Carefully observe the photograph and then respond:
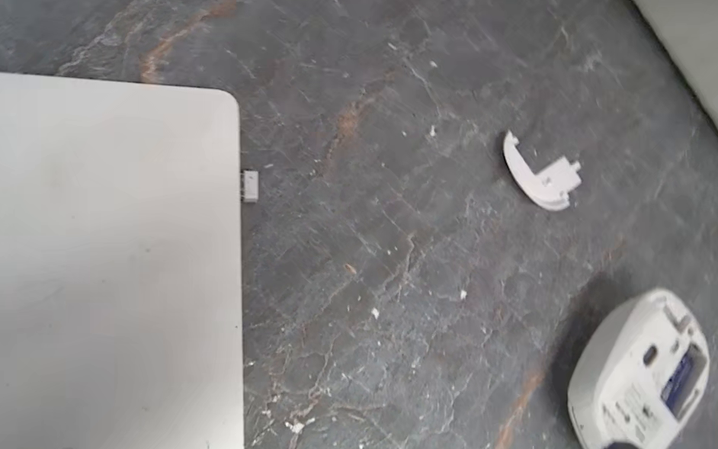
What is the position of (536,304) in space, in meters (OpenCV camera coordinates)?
(0.101, 0.042, 0.300)

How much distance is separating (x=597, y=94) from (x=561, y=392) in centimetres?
20.1

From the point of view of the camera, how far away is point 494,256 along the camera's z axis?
0.30 m

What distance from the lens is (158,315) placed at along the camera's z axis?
0.22 metres

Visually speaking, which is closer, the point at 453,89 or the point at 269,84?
the point at 269,84

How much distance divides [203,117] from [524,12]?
0.25m

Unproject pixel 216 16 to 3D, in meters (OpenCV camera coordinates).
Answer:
(-0.084, -0.115, 0.292)

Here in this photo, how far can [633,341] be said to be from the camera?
0.899ft

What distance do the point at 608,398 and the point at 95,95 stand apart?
289 millimetres

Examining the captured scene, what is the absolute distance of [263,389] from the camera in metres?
0.24

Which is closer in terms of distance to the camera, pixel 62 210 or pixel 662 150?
pixel 62 210

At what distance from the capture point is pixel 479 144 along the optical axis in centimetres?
32.3

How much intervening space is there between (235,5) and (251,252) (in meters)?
0.14

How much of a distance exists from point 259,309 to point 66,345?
3.28 inches

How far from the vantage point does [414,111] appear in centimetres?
31.5

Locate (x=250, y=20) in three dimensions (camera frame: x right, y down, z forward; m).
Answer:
(-0.065, -0.115, 0.299)

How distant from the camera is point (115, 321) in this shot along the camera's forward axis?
0.719ft

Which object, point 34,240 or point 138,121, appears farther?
point 138,121

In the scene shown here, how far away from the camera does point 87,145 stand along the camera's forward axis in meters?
0.23

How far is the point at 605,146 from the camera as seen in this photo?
357mm

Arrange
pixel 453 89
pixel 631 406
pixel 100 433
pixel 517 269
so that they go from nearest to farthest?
pixel 100 433
pixel 631 406
pixel 517 269
pixel 453 89

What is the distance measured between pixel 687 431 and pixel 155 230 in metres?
0.31

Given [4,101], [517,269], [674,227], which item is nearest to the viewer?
[4,101]
